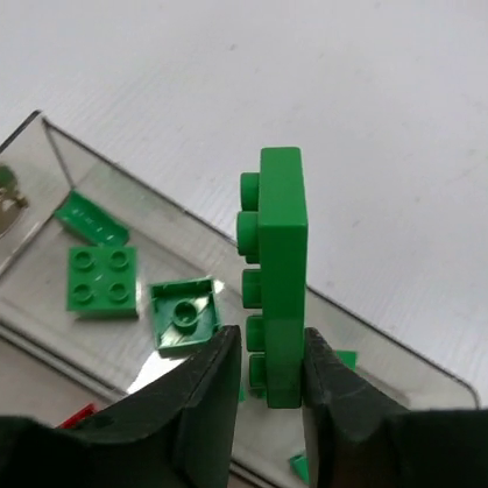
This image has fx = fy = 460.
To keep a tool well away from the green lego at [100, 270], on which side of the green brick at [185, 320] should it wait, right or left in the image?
right
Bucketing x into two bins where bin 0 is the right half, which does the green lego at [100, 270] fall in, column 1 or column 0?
column 1
